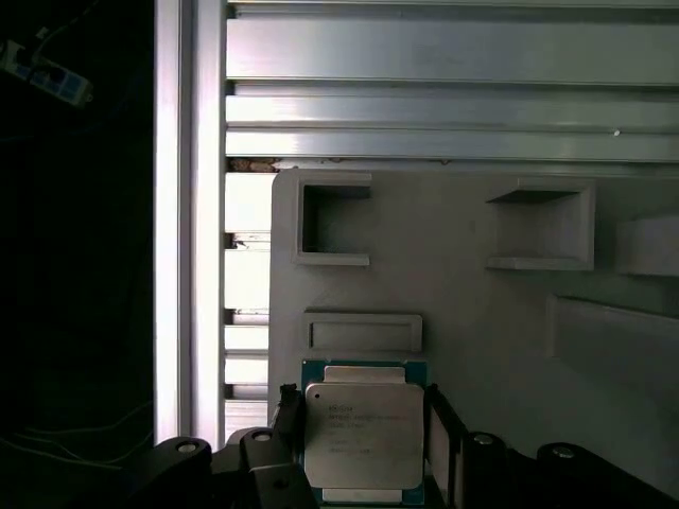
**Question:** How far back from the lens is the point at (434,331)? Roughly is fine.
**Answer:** around 21 cm

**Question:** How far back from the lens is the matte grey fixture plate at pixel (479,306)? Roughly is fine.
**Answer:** around 21 cm

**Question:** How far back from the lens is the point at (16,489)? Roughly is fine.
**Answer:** around 108 cm

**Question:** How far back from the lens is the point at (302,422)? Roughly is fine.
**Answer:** around 14 cm

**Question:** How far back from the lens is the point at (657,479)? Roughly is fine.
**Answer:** around 22 cm

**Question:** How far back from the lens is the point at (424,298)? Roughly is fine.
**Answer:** around 21 cm

